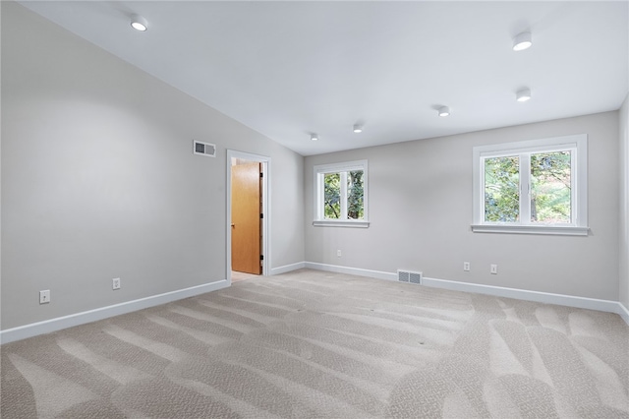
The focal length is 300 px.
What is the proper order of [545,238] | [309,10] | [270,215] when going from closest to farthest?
[309,10] → [545,238] → [270,215]

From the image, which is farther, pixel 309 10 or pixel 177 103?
pixel 177 103

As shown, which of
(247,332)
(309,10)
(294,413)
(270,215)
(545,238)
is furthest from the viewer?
(270,215)

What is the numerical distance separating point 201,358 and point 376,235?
362 cm

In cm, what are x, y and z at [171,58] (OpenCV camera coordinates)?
(-162, -170, 342)

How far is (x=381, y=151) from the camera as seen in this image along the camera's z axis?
5.34 m

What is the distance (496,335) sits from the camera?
289 centimetres

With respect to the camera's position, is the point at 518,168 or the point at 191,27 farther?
the point at 518,168

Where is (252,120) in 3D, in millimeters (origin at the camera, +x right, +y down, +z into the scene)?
(-1001, -1426, 4848)

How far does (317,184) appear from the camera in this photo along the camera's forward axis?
6.20m

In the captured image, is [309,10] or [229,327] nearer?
[309,10]

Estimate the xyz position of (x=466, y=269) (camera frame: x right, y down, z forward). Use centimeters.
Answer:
(225, 88, 448)

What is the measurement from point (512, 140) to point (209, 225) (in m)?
4.48

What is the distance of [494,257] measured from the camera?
426cm

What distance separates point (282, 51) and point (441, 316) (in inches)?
131

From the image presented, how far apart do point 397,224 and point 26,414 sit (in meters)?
4.68

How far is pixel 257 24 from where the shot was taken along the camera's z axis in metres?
2.69

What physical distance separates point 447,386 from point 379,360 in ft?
1.72

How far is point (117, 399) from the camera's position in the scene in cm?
192

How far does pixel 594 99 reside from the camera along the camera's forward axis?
331cm

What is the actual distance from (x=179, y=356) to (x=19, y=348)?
4.85ft

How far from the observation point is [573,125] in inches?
148

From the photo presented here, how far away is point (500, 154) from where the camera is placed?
4.25m
